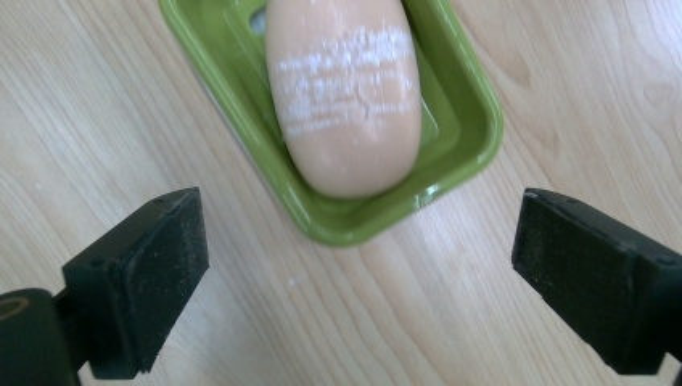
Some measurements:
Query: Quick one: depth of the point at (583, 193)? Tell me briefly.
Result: 17.5 centimeters from the camera.
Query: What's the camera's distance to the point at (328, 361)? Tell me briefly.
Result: Around 18.2 centimeters.
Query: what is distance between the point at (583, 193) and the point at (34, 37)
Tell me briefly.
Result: About 26.6 centimeters, straight-line.
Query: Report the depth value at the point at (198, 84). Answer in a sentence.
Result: I'd estimate 15.7 centimeters.
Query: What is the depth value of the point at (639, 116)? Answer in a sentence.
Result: I'd estimate 17.0 centimeters.
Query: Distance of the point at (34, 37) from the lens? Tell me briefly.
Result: Roughly 15.2 centimeters.
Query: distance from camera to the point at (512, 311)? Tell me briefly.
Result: Roughly 18.2 centimeters from the viewpoint.
